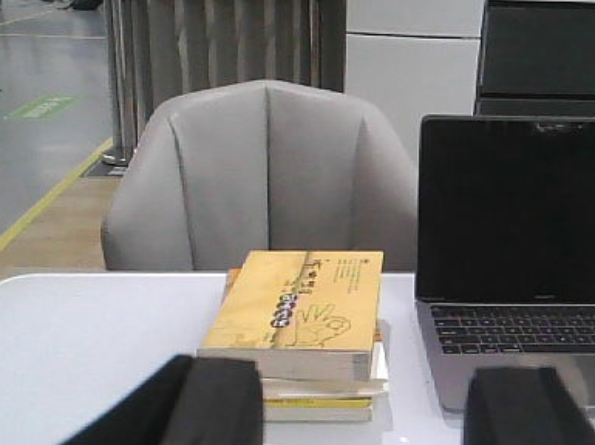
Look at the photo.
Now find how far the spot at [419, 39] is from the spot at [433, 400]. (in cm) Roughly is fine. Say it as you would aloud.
two hundred seventy-six centimetres
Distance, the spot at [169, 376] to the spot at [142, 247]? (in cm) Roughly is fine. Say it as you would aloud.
one hundred centimetres
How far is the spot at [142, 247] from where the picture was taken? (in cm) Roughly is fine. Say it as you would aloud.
one hundred nine centimetres
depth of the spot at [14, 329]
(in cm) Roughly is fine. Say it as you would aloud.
eighty centimetres
